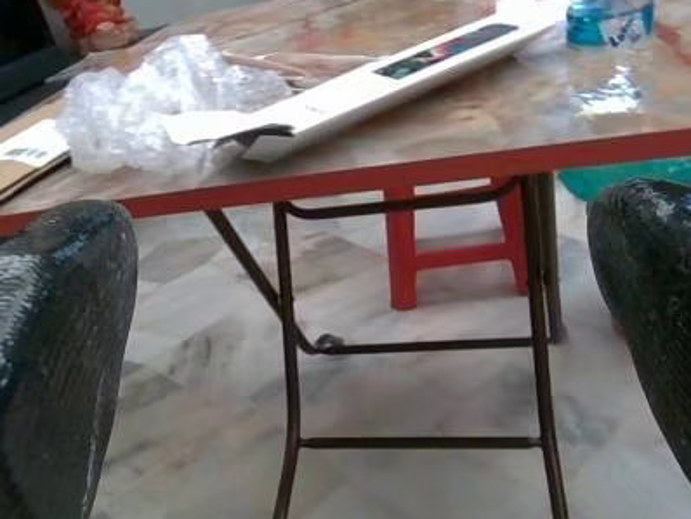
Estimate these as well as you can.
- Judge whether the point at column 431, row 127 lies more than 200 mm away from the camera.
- yes
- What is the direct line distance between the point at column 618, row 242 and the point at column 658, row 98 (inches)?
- 15.8 in
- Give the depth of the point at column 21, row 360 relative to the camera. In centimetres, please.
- 5.8 cm
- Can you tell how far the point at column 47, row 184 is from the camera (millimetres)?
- 570 mm
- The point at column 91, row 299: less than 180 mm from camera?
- yes
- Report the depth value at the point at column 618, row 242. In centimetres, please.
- 9.2 cm
